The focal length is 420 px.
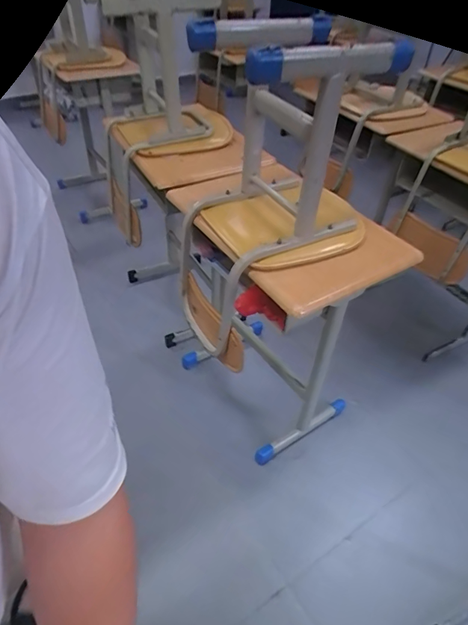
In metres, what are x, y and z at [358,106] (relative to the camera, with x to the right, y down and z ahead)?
(0.486, -0.802, 1.626)

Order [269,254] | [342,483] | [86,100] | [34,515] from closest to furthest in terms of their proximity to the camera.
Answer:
[34,515] → [269,254] → [342,483] → [86,100]

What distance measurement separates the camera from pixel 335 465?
1421 mm

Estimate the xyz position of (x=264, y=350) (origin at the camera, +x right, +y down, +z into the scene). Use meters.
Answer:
(0.111, 0.140, 1.532)

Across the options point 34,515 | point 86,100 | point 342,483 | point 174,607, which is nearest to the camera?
point 34,515

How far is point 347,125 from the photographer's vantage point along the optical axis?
68.67 inches

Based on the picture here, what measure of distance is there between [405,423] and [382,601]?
64.7 cm

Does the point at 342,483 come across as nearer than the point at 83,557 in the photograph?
No

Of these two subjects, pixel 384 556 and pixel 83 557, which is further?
pixel 384 556

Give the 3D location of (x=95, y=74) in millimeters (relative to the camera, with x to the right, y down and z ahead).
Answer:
(-749, -1286, 2259)

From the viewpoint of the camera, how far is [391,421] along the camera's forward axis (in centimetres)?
160.4

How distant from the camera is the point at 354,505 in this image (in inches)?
52.45

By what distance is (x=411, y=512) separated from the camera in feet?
4.404

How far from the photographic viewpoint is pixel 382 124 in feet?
4.924

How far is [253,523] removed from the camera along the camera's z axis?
1302 mm

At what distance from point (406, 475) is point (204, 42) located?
1.424 metres

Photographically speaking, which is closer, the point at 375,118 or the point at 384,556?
the point at 384,556

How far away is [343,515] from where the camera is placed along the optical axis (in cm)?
130.7

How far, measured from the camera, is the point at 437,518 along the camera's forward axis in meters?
1.336

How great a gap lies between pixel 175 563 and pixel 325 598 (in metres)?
0.429

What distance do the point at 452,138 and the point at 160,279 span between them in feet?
4.373

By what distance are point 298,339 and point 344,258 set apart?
0.838m

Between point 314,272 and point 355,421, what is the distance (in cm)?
81.7
